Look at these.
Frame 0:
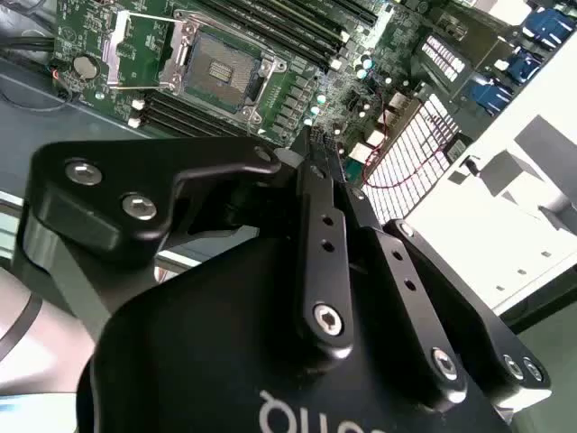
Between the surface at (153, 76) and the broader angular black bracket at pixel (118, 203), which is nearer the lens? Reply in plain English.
It's the broader angular black bracket at pixel (118, 203).
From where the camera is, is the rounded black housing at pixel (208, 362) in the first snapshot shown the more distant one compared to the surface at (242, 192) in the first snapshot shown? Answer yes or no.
No
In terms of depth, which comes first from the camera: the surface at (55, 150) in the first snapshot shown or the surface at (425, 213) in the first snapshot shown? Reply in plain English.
Closer: the surface at (55, 150) in the first snapshot shown
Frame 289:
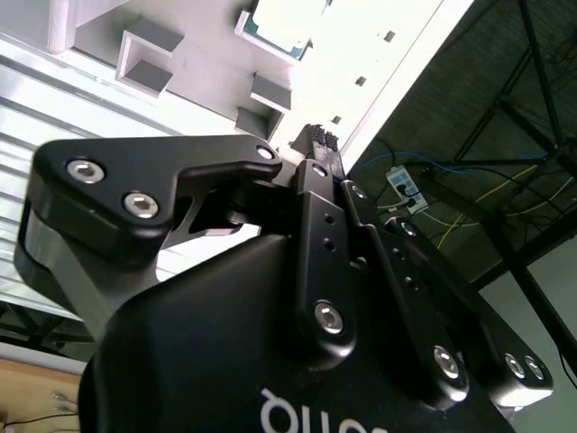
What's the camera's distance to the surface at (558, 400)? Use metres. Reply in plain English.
Close to 1.253 m.
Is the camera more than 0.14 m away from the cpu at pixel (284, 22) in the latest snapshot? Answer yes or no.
Yes
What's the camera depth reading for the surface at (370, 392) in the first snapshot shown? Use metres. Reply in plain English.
Around 0.070 m.
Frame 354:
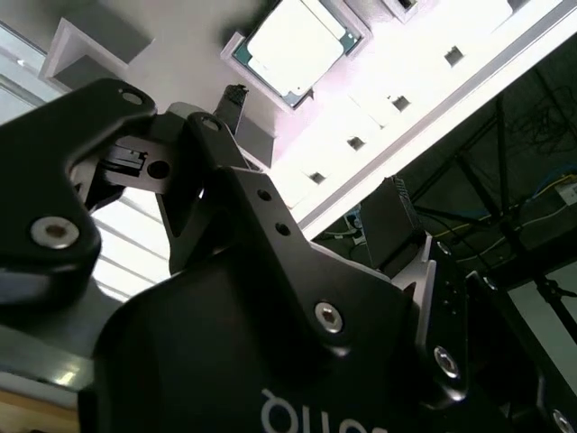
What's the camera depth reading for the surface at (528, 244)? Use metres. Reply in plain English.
Its depth is about 1.460 m.
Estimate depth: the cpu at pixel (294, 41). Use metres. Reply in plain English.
The depth is 0.192 m.
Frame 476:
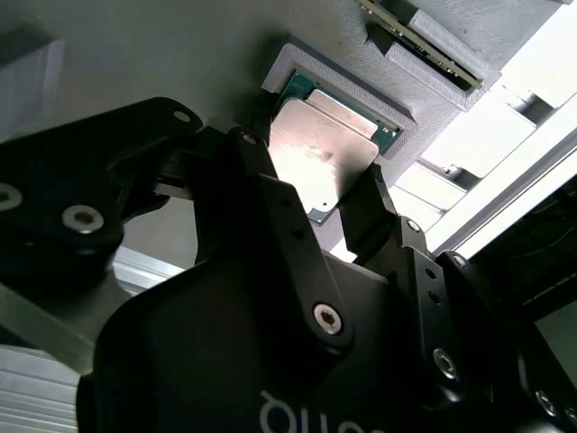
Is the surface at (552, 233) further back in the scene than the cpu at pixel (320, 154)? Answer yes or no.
Yes
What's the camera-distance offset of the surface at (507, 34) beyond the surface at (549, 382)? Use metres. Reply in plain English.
I'd say 0.033 m.
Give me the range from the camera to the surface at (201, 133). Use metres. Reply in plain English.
Estimated at 0.114 m.
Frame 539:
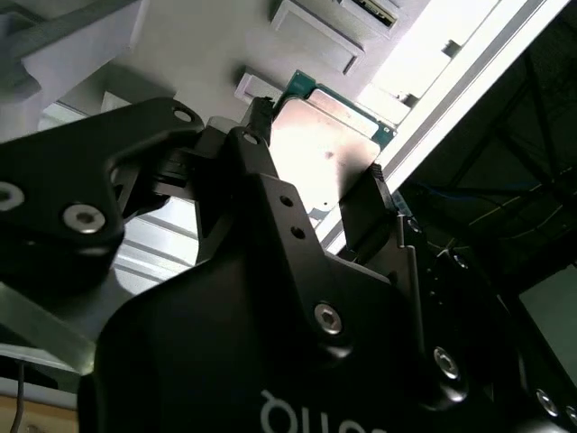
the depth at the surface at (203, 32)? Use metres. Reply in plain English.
The camera is 0.218 m from the surface at (203, 32).
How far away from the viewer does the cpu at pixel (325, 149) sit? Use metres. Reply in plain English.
Close to 0.143 m.
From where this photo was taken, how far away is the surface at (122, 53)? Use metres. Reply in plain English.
About 0.226 m from the camera.
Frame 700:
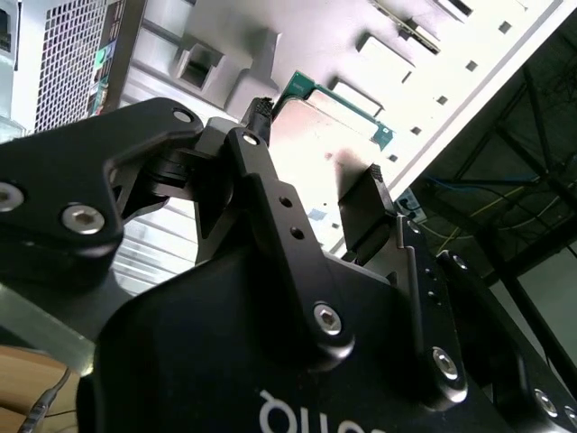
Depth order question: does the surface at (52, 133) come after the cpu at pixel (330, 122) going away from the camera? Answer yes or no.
No
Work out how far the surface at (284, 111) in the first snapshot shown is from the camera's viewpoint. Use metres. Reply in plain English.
About 0.338 m from the camera.
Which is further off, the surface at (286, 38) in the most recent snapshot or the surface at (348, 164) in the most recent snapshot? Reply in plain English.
The surface at (286, 38) in the most recent snapshot, it's more distant.
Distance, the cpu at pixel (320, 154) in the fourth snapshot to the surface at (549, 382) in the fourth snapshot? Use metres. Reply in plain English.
Approximately 0.101 m.
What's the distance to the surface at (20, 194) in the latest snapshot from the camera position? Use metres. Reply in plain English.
Depth: 0.061 m.
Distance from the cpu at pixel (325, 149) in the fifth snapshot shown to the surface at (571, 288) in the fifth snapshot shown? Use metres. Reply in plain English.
~1.246 m
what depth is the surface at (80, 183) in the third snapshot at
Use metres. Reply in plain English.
It's 0.081 m away.
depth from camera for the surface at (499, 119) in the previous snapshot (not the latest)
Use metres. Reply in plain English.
The surface at (499, 119) in the previous snapshot (not the latest) sits about 1.096 m away.
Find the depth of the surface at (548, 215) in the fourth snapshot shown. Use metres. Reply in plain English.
I'd say 1.214 m.
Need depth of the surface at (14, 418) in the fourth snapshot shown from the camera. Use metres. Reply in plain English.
0.352 m or so.
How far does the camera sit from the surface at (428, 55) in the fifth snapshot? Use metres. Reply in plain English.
Approximately 0.233 m.
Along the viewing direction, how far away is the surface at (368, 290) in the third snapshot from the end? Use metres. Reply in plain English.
Its depth is about 0.093 m.
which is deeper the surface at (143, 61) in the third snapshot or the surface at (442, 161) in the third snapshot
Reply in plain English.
I'd go with the surface at (442, 161) in the third snapshot.
